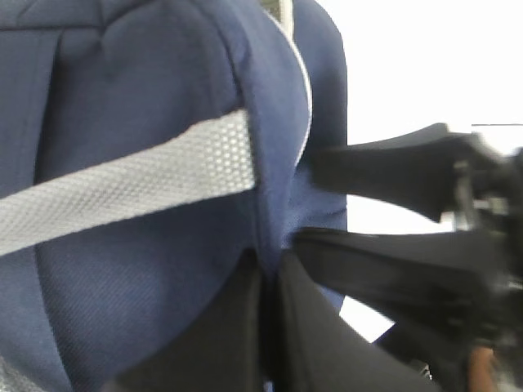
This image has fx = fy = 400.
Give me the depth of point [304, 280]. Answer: 9.7cm
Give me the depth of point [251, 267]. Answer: 10.3cm
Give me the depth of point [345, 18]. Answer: 51.1cm
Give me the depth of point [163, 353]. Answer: 6.5cm
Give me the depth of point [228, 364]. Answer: 6.2cm
